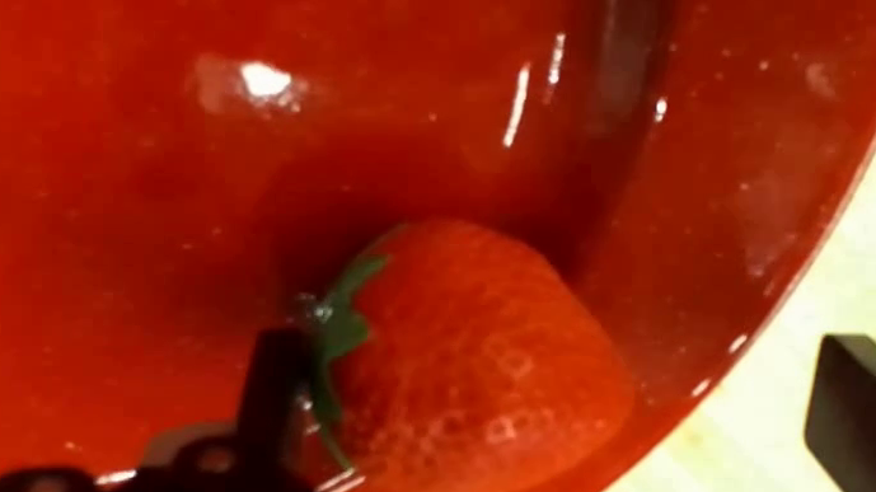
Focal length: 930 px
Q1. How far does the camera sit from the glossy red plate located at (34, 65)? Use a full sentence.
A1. In camera coordinates, the glossy red plate located at (34, 65) has a depth of 130 mm.

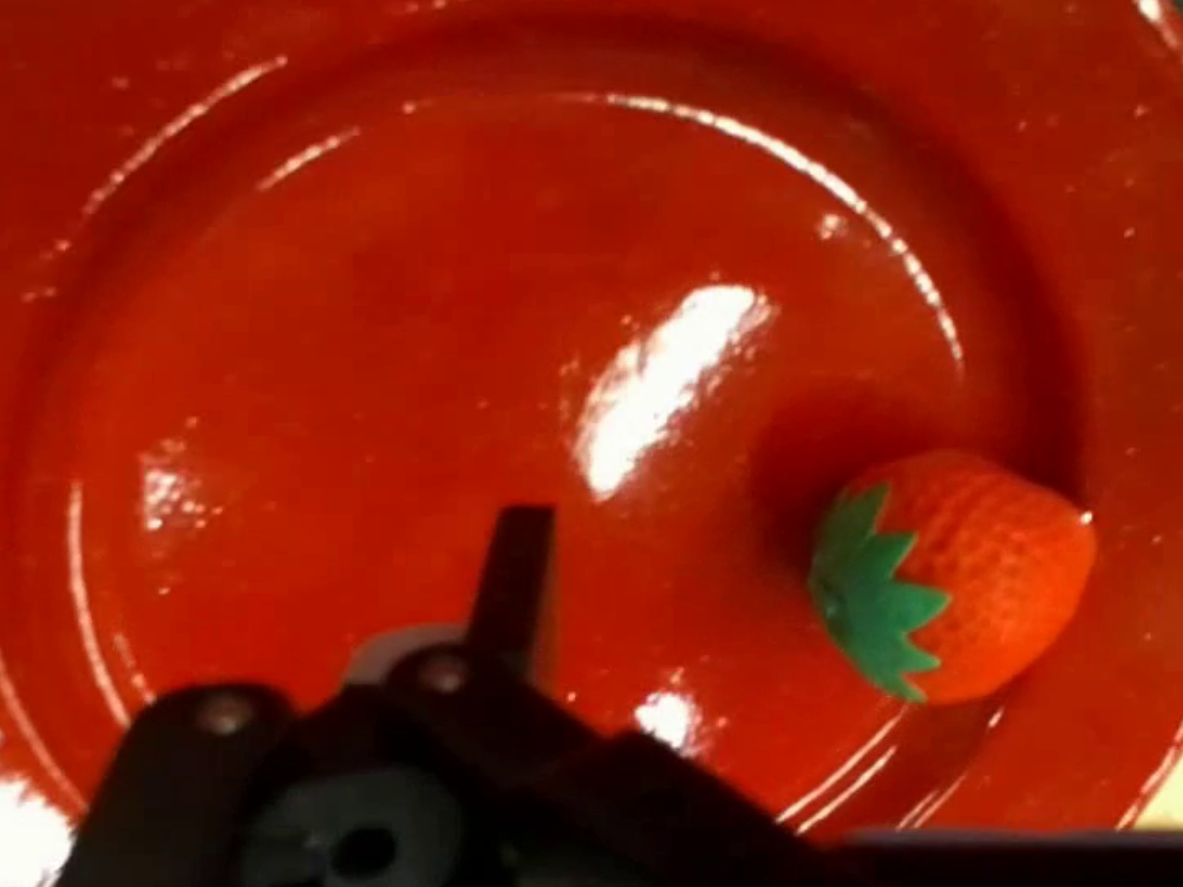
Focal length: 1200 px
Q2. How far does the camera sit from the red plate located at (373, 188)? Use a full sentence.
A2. In camera coordinates, the red plate located at (373, 188) has a depth of 184 mm.

